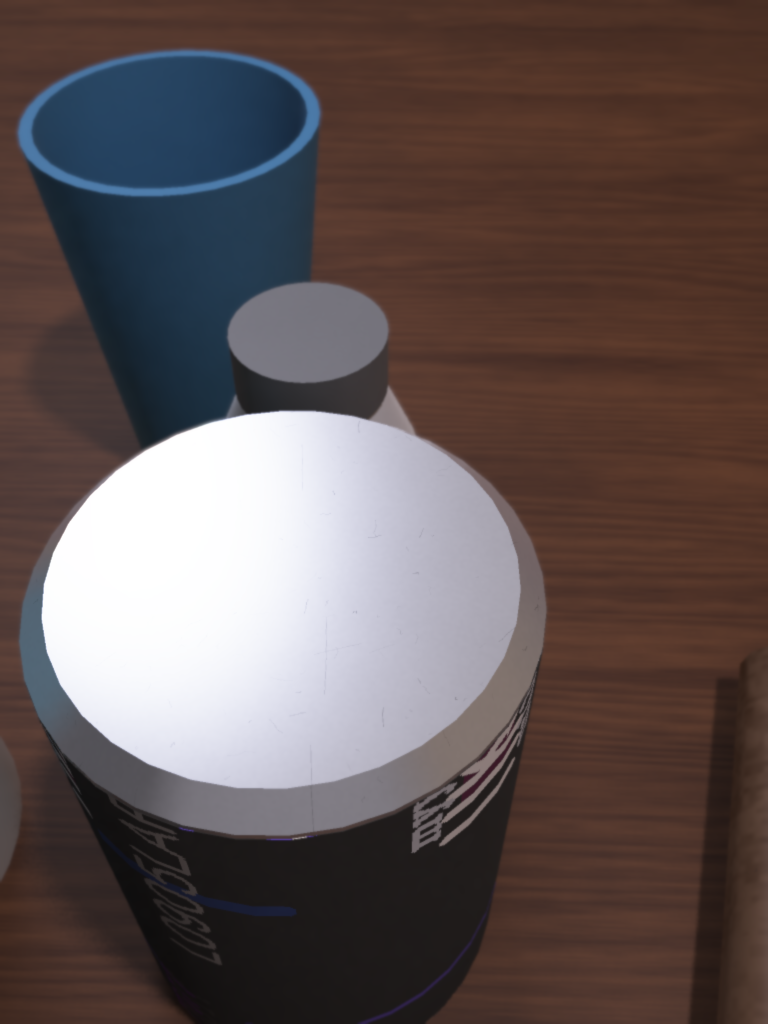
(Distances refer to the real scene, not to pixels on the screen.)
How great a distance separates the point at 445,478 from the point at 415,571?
0.019 metres

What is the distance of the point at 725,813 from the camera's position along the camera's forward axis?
0.236 metres

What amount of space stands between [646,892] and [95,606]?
0.146 m

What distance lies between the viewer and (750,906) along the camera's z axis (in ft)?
0.658

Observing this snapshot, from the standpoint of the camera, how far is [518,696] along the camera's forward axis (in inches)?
5.26

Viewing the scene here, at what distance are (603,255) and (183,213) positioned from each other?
0.687ft

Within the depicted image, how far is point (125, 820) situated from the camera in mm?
130

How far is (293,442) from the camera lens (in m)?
0.160

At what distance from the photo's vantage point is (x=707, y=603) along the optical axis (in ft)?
0.906

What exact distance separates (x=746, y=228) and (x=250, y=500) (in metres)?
0.313

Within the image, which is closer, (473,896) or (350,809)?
(350,809)

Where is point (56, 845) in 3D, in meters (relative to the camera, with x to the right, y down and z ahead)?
(-0.074, 0.075, 0.231)

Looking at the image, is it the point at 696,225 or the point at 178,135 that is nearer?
the point at 178,135

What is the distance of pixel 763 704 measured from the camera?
0.230 metres

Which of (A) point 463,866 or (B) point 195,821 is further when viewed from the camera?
(A) point 463,866

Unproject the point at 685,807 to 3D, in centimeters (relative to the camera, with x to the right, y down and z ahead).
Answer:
(7.0, 6.8, 23.7)

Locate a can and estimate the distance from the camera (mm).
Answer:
(293, 708), 128 mm

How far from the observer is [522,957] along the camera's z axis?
21.4 centimetres
